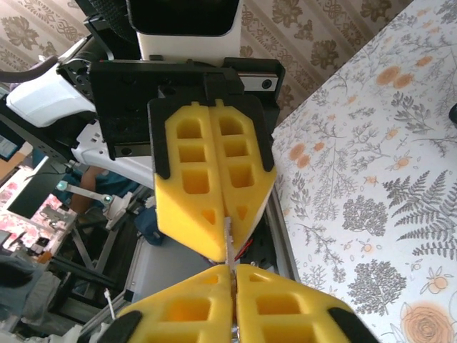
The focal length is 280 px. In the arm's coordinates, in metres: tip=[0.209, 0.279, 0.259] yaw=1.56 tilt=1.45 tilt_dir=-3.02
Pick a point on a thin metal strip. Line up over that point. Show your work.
Thin metal strip: pixel (228, 239)
Going straight down, the gripper lands: below the image
Error right in the image ~ 0.003 m
Error up in the image ~ 0.012 m
Image right, in the arm's axes = (cos(yaw), sin(yaw)) = (cos(1.56), sin(1.56)) = (0.011, 1.000)
Image up, in the arm's axes = (-sin(yaw), cos(yaw)) = (-1.000, 0.011)
Move = error right * image right + error up * image up = 0.003 * (0.011, 1.000) + 0.012 * (-1.000, 0.011) = (-0.012, 0.003) m
Goal = tip + move = (0.209, 0.279) + (-0.012, 0.003) = (0.197, 0.282) m
Distance to move = sqrt((-0.012)**2 + 0.003**2) = 0.012 m
Lined up to begin with (within 0.02 m)? 0.012 < 0.02, so yes
